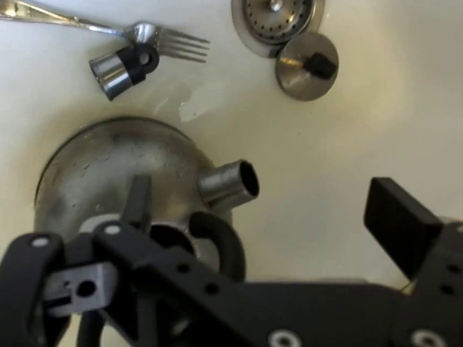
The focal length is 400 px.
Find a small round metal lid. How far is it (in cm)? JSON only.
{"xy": [308, 58], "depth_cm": 44.0}
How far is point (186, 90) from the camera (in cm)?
42.3
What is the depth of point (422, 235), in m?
0.125
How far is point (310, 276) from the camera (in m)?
0.539
